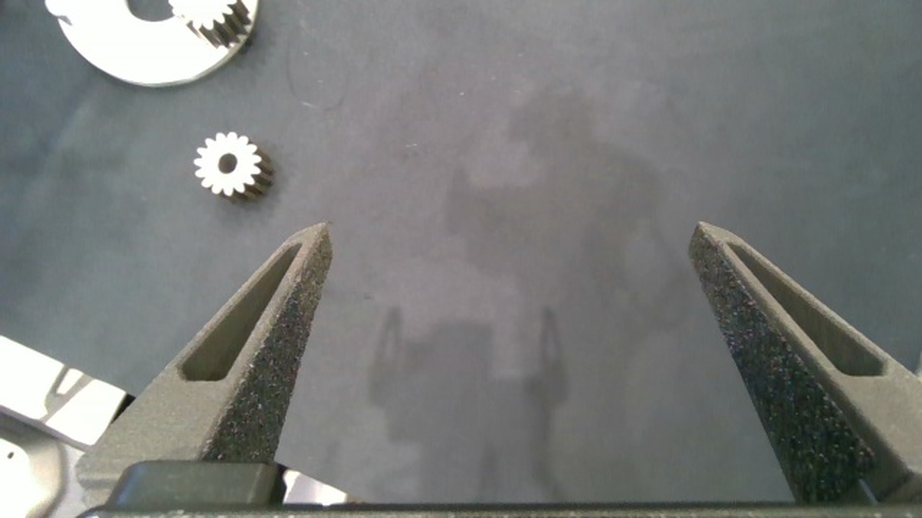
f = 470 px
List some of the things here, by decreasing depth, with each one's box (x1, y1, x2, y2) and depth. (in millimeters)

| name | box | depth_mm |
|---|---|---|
| silver metal part | [46, 0, 259, 86] | 325 |
| small metal gear | [194, 132, 274, 199] | 313 |

